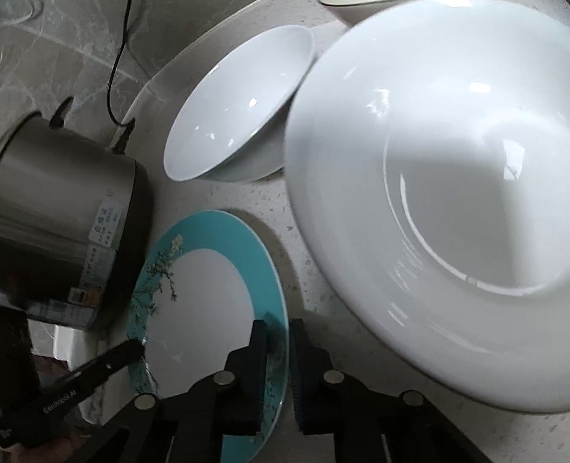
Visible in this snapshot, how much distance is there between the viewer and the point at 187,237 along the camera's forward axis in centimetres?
19.3

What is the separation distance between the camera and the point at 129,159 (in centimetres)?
23.9

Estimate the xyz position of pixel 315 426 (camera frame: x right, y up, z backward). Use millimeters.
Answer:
(10, -60, -64)

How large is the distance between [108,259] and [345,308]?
195 millimetres

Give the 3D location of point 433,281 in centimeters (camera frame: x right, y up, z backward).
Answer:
(5.8, -1.8, -8.8)

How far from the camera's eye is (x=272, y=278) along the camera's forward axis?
122 mm

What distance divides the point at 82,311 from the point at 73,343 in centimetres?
18.2

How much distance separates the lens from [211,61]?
0.927 feet

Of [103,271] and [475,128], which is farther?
[103,271]

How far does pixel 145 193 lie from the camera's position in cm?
23.4

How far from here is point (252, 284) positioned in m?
0.140

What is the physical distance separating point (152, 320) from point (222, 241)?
0.107 metres

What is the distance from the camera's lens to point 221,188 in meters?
0.185

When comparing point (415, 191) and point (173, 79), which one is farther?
point (173, 79)

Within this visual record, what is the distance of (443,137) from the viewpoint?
0.340 feet

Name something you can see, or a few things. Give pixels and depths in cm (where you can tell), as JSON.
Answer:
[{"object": "white bowl", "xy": [240, 104]}, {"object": "steel cooker", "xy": [58, 223], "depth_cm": 15.0}, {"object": "large white deep plate", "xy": [465, 223], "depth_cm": 8.8}, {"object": "black cord", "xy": [119, 55]}]

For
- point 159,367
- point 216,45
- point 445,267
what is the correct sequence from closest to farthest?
point 445,267 < point 159,367 < point 216,45

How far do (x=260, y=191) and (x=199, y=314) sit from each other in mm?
96
